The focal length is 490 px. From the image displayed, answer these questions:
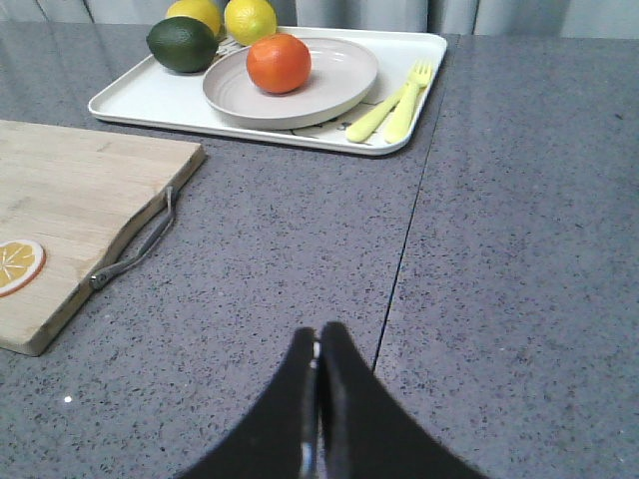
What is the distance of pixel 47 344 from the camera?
33.7 centimetres

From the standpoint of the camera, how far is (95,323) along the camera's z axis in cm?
34.9

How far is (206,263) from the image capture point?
1.256 feet

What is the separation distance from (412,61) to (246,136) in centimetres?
24.2

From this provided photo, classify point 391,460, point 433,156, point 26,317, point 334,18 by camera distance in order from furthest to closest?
1. point 334,18
2. point 433,156
3. point 26,317
4. point 391,460

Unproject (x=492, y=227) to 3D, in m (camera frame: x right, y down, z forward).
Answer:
(0.137, -0.001, 0.385)

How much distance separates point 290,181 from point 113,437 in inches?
9.87

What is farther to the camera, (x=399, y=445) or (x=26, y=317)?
(x=26, y=317)

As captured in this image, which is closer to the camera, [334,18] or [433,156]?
[433,156]

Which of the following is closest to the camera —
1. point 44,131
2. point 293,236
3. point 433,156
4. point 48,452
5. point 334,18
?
point 48,452

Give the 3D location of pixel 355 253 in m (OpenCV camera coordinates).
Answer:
(0.030, 0.020, 0.375)

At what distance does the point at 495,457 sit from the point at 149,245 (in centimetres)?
28.6

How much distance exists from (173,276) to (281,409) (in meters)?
0.315

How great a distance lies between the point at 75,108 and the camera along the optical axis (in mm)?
596

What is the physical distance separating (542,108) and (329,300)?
12.69 inches

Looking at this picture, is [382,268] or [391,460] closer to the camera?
[391,460]

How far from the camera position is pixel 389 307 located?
13.24 inches

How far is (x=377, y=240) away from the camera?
38.4 cm

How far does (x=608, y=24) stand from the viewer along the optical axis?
2.011 feet

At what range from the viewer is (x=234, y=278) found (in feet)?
1.210

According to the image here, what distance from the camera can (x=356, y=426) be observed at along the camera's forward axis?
0.073 meters

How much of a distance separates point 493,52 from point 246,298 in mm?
456

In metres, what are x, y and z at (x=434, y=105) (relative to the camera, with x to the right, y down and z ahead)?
(0.127, -0.131, 0.529)
